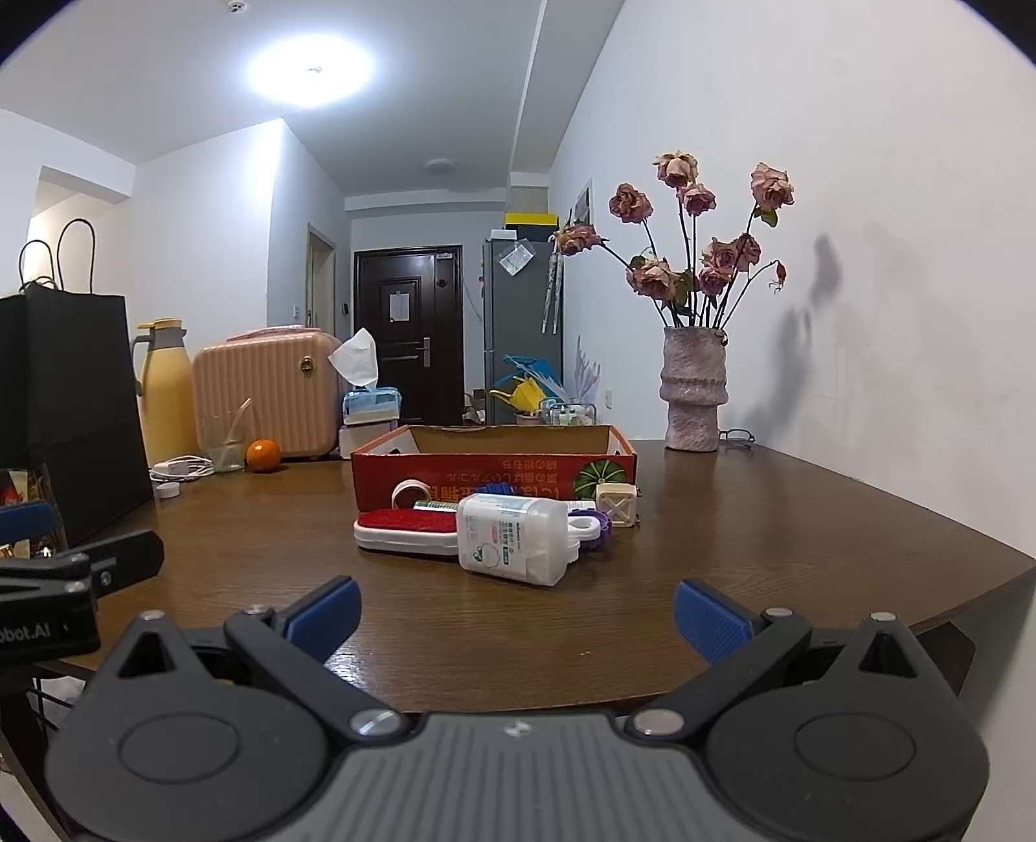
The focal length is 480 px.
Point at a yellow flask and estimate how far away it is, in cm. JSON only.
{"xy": [166, 396], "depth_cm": 76.6}
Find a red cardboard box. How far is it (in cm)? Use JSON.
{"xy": [493, 468], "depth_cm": 52.1}
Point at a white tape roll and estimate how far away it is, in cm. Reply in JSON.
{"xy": [412, 496], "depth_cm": 51.8}
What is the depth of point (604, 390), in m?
2.34
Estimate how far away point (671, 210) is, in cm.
133.5
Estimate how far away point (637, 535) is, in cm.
47.6
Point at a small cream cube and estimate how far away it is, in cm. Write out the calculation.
Pixel: (616, 504)
Edge pixels: (616, 483), (616, 527)
Span in the image = 527 - 483 = 44 px
True span ≈ 4.6 cm
Distance from the camera = focal length · true span / span in the image = 480 · 4.6 / 44 = 50.2 cm
